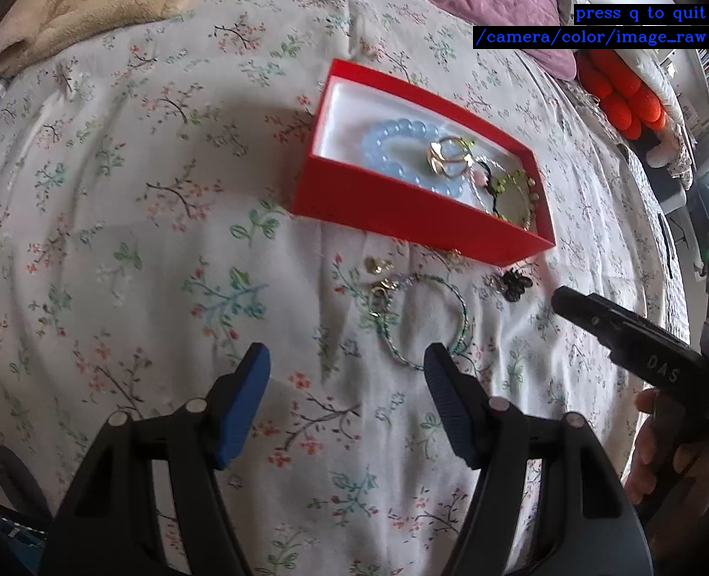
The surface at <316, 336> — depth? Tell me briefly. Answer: Maybe 15.6cm.
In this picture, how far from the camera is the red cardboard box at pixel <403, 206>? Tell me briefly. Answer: Somewhere near 15.3cm.
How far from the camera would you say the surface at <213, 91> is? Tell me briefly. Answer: It's 16.5cm away.
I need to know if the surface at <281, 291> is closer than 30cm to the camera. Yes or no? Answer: yes
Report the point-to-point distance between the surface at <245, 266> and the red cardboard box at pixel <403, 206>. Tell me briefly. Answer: ~9.3cm
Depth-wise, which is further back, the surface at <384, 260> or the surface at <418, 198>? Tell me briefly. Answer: The surface at <384, 260> is the more distant one.
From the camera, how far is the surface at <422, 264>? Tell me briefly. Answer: Its depth is about 19.1cm.
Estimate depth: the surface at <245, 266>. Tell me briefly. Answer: Looks like 14.8cm.
